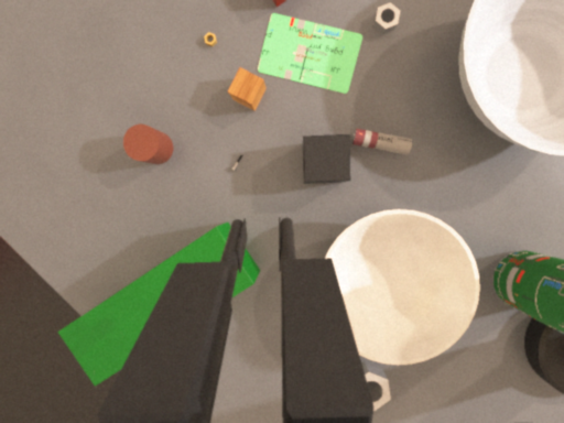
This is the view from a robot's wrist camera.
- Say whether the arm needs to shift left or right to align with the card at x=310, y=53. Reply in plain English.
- My answer: right.
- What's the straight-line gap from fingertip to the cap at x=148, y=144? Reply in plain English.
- 0.173 metres in a straight line.
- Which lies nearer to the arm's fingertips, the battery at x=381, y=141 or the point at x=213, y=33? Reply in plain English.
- The battery at x=381, y=141, it's closer.
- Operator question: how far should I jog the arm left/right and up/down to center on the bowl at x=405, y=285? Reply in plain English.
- That's 0.125 metres to the right and 0.116 metres down.
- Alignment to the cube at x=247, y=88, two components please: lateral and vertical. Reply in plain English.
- Move 0.020 metres to the left and 0.052 metres up to align with the cube at x=247, y=88.
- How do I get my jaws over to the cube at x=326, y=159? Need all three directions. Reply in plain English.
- 0.046 metres to the right, 0.001 metres up and 0.118 metres forward to get there.
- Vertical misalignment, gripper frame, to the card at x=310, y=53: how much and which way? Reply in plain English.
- Nudge it 0.080 metres up.
